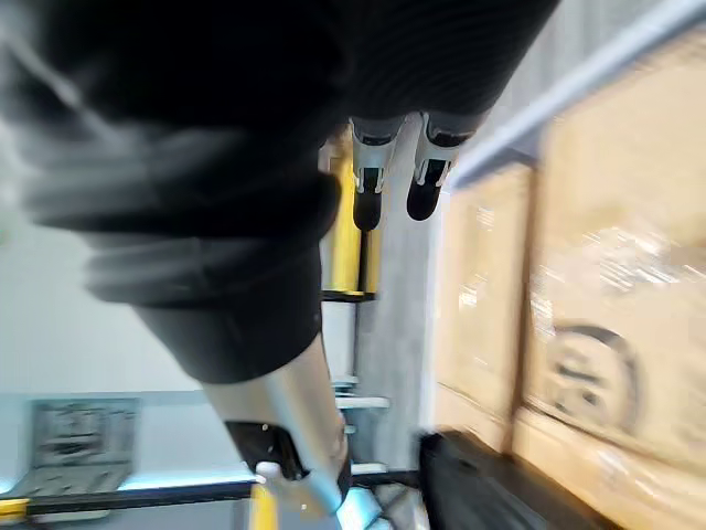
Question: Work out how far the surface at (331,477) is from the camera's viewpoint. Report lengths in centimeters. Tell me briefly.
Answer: The distance from the camera to the surface at (331,477) is 11.2cm.

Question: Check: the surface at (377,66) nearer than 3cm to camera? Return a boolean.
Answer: false

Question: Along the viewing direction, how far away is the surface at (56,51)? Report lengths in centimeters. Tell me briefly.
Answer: Along the camera's viewing axis, the surface at (56,51) is 3.8cm out.

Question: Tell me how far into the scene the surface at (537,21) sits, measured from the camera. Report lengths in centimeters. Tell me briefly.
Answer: The distance between the lens and the surface at (537,21) is 6.5cm.

